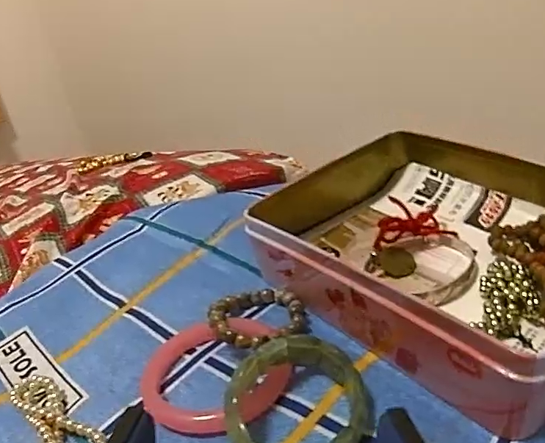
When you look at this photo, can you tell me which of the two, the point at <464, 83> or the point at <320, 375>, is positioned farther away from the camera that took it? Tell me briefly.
Looks like the point at <464, 83>.
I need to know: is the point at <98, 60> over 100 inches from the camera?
Nope
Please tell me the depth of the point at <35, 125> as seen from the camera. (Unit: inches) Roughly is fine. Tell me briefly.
86 inches, roughly.
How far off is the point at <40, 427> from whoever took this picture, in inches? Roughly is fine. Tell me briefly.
8 inches.
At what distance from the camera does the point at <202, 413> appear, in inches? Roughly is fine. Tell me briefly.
Its depth is about 8 inches.
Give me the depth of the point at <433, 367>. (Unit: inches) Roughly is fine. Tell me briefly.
I'd say 7 inches.
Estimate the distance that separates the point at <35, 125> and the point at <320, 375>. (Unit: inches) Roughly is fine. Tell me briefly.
Around 96 inches, point to point.
